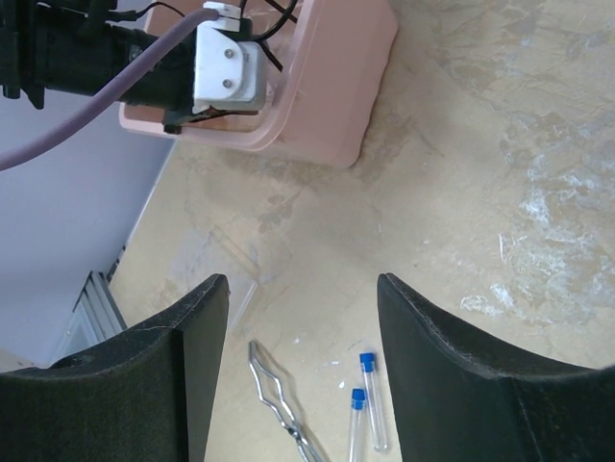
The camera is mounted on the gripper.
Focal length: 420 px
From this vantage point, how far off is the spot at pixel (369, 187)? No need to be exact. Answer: 427 millimetres.
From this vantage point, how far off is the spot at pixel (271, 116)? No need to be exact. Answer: 320 millimetres.
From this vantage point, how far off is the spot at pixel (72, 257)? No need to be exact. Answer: 753 millimetres.
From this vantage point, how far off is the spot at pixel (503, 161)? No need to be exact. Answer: 345 millimetres.
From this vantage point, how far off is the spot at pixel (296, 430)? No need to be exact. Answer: 420 millimetres.
